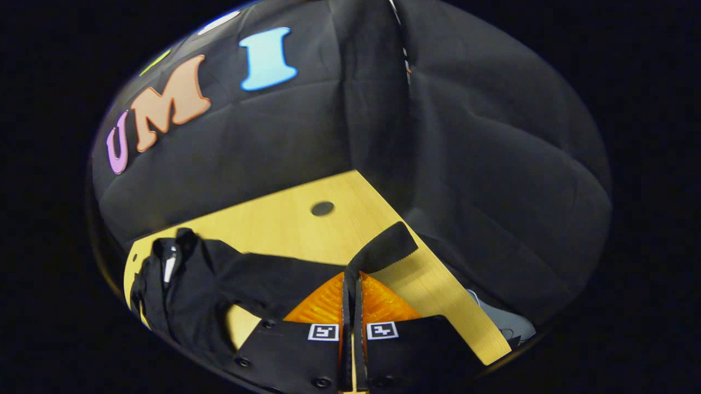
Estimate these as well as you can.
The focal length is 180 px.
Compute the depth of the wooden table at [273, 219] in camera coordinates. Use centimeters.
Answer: 40.1
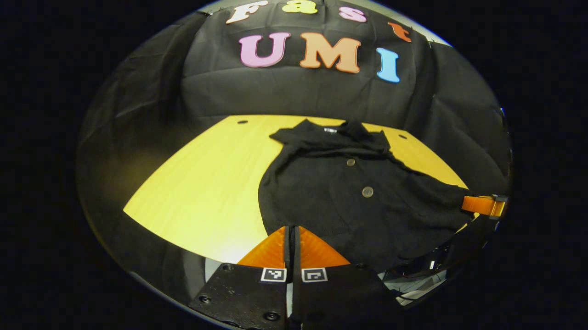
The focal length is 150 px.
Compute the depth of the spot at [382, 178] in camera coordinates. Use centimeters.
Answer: 30.7
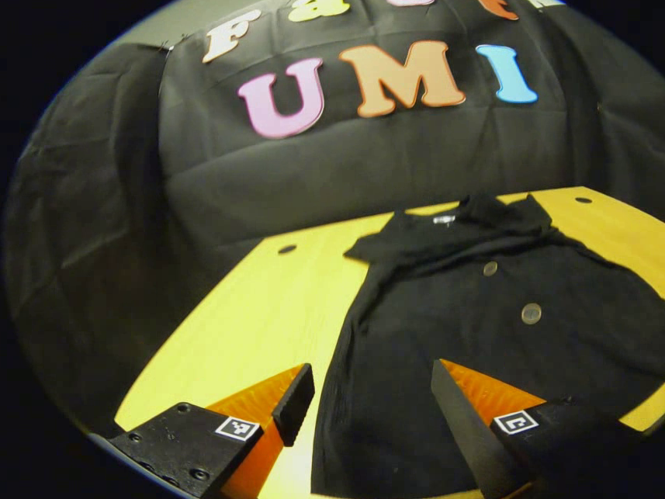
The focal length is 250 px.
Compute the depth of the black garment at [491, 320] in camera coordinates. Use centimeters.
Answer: 20.4
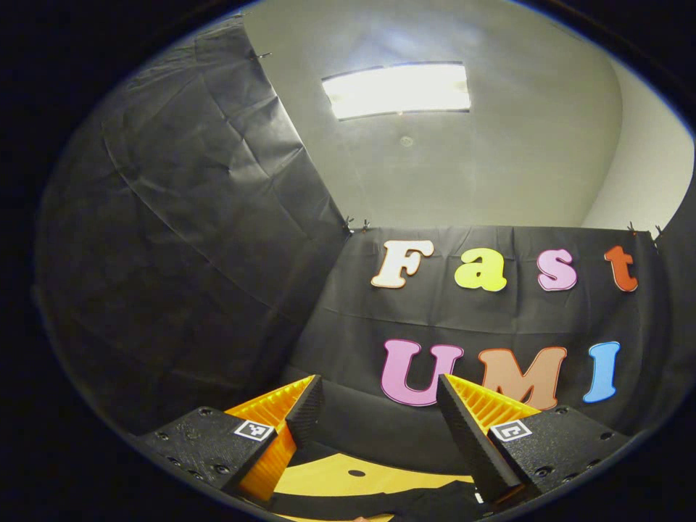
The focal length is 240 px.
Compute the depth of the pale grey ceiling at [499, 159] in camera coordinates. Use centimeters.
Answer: 82.5
